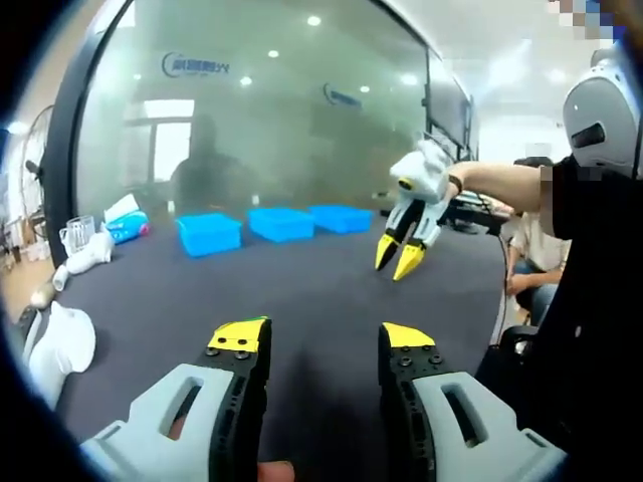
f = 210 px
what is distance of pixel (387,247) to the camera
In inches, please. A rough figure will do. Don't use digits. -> thirteen inches
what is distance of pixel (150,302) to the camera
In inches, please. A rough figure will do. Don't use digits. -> seven inches
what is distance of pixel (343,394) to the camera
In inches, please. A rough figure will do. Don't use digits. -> five inches
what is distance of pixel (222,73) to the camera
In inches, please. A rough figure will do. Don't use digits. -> nineteen inches
